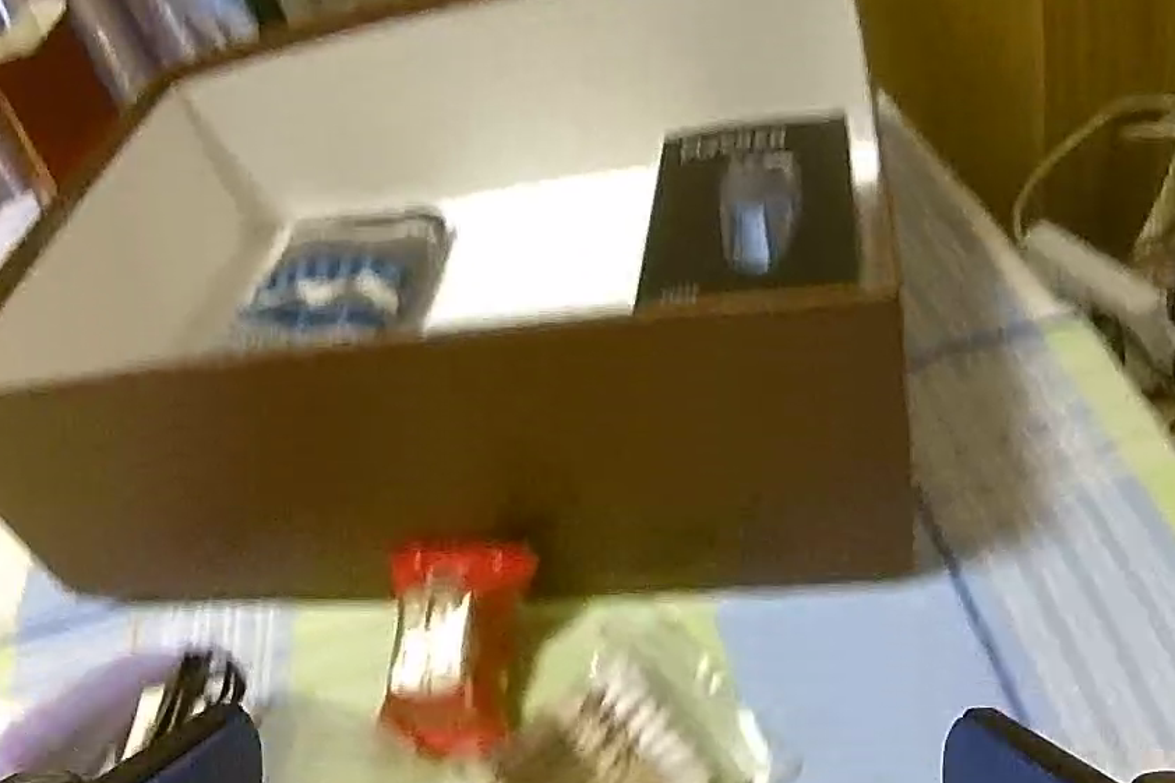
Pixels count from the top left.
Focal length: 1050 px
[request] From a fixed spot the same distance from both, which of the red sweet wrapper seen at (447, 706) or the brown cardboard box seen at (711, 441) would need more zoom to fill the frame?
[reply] the red sweet wrapper
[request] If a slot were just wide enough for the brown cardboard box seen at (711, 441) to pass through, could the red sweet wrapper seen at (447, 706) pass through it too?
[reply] yes
